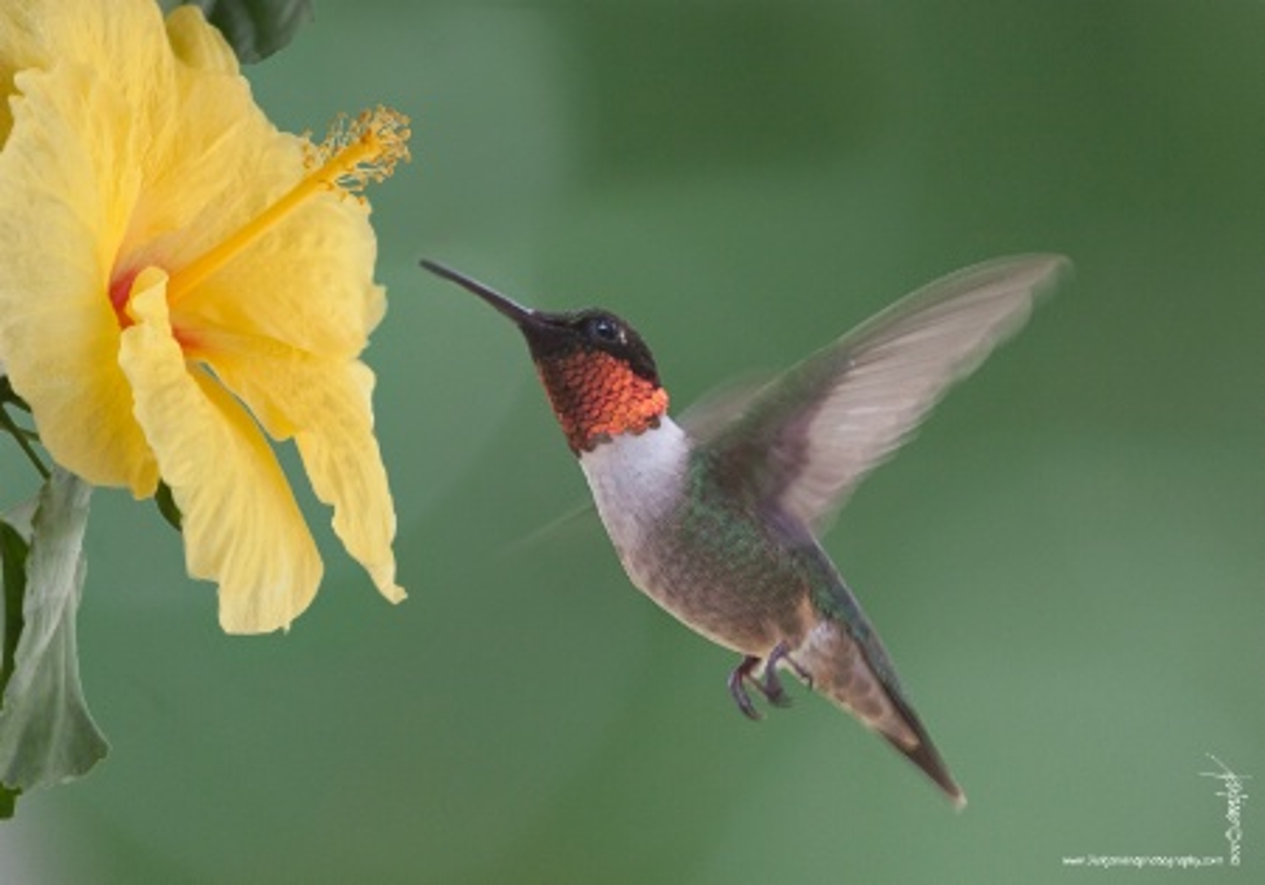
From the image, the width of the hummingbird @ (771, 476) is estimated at 6 cm.
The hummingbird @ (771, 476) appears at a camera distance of 42 cm.
